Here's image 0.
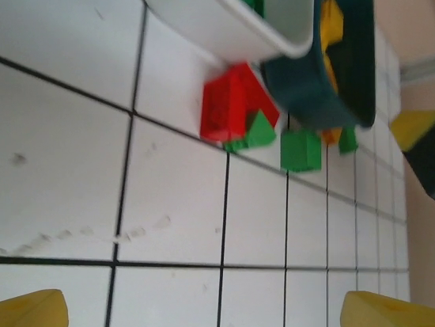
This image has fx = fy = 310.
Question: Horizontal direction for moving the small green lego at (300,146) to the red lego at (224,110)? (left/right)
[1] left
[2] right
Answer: 1

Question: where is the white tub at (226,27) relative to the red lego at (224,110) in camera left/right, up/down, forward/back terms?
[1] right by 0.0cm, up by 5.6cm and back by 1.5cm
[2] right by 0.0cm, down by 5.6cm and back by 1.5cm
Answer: 1

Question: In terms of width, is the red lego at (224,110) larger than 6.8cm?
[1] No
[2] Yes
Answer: 1

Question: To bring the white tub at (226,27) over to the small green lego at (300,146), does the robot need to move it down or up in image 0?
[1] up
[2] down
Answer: 2

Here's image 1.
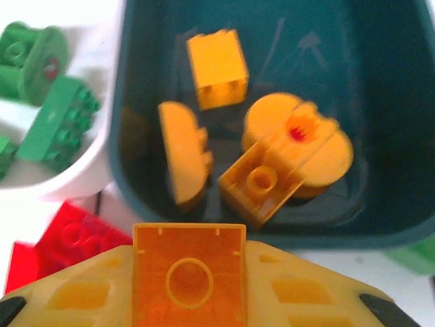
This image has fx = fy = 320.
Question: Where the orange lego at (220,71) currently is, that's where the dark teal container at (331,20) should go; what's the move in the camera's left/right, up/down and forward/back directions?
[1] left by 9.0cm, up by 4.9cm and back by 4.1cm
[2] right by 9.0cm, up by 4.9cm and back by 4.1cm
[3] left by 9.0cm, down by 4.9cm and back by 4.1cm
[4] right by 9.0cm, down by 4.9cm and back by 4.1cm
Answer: 3

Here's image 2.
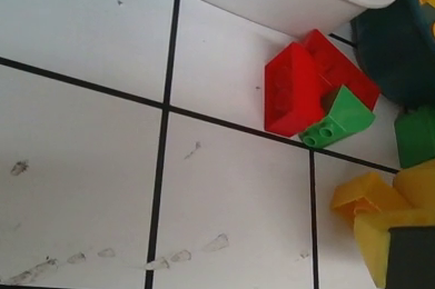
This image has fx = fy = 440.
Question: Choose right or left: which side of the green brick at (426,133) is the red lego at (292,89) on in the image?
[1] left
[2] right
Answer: 1

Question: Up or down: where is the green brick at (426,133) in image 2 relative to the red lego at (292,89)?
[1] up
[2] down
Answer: 2

